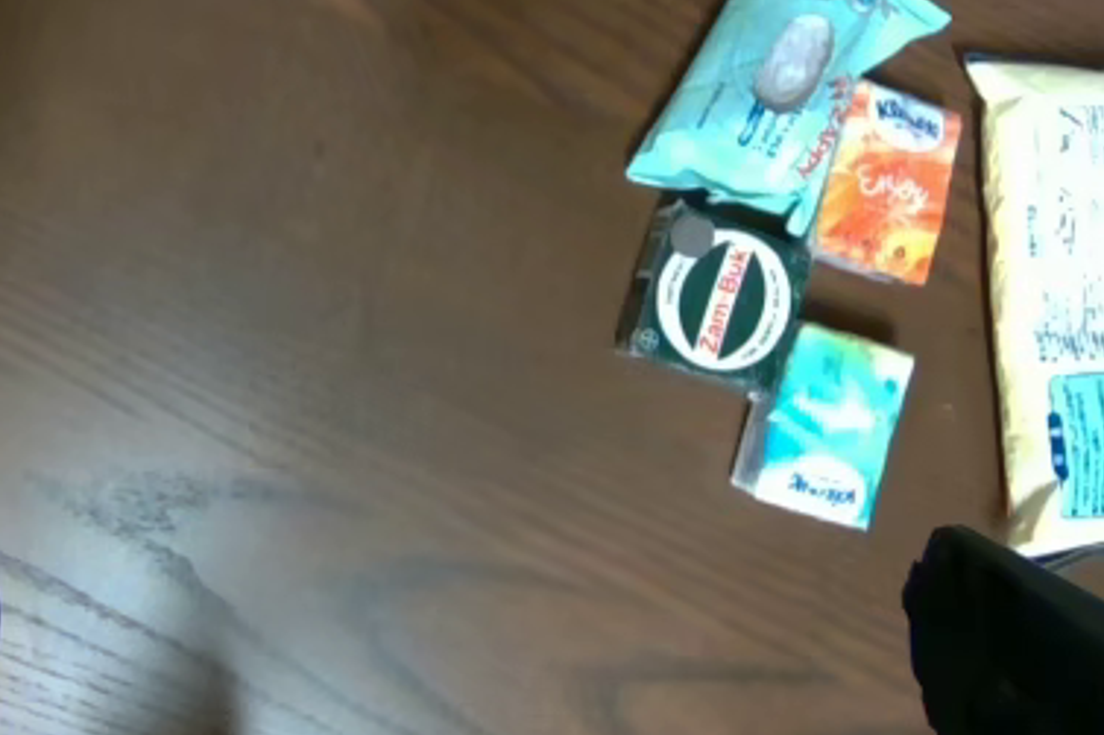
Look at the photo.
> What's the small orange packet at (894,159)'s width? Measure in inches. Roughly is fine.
It measures about 2 in.
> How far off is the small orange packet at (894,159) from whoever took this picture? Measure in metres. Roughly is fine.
Its depth is about 0.38 m.
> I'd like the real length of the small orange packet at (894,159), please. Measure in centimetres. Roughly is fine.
It measures roughly 7 cm.
